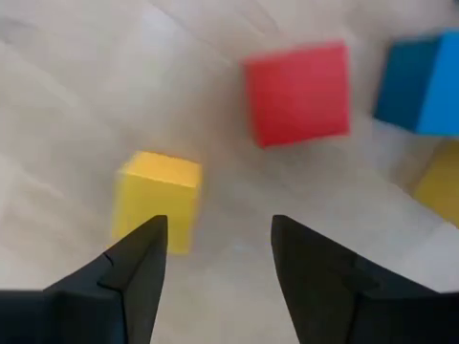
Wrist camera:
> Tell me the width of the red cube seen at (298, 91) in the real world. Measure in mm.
Close to 31 mm.
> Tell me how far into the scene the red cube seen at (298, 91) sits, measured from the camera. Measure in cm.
About 10.0 cm from the camera.
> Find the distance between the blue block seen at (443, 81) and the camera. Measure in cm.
The blue block seen at (443, 81) sits about 9.4 cm away.
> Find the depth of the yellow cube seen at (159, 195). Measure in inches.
It's 4.5 in away.
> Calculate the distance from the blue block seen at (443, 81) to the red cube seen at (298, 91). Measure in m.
The distance is about 0.043 m.
